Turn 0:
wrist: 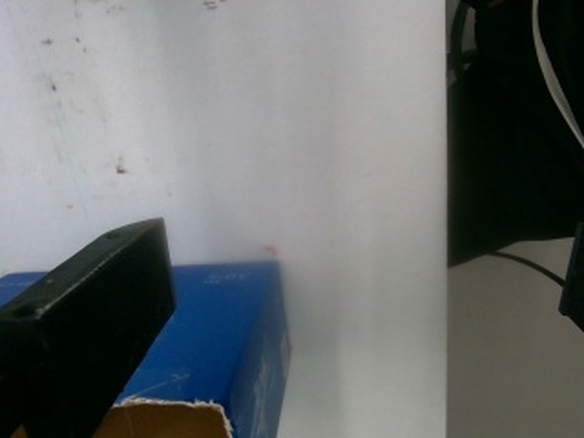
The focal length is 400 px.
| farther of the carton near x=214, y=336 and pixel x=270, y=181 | Pixel x=270, y=181. |
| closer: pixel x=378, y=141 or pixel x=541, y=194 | Pixel x=378, y=141. |
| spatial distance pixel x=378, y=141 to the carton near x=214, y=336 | 18.0 cm. |
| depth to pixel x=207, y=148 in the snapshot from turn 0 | 31.6 cm. |
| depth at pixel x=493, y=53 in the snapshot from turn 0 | 36.9 cm. |
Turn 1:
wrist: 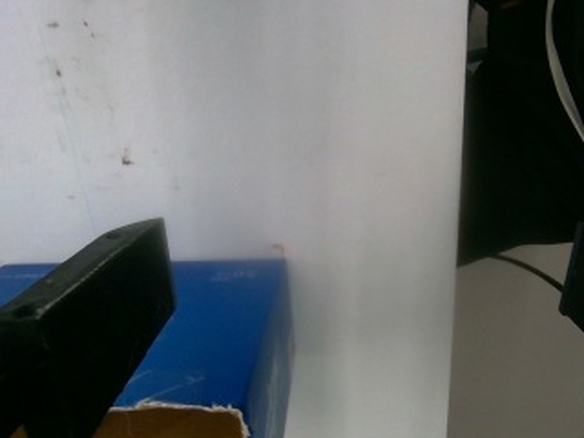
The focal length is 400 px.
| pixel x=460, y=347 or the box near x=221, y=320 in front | The box near x=221, y=320. |
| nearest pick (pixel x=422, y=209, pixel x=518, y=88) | Pixel x=422, y=209. |
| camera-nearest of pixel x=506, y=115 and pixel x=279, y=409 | Pixel x=279, y=409. |
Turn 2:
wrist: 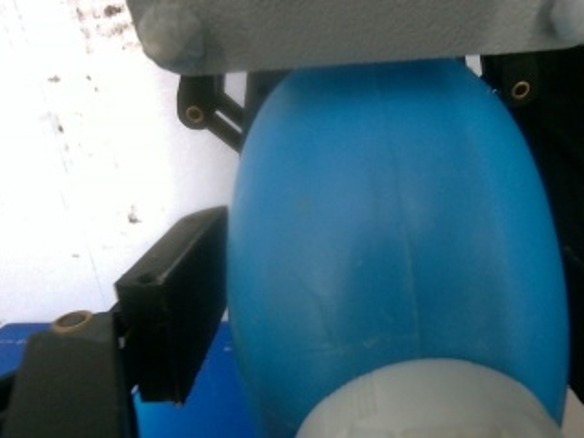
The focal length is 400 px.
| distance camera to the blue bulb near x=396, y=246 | 6.0 cm. |
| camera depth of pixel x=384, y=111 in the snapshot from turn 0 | 29.0 cm. |
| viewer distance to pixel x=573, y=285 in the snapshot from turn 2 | 8.2 cm. |
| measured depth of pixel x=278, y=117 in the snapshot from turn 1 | 29.6 cm. |
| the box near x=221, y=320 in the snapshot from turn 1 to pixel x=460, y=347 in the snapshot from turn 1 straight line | 109.5 cm. |
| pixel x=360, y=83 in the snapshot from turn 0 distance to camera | 28.6 cm. |
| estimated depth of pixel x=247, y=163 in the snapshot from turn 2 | 7.5 cm. |
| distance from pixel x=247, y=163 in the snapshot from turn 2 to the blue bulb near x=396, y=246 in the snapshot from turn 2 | 3.2 cm. |
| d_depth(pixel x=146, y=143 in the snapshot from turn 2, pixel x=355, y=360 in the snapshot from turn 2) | 21.8 cm. |
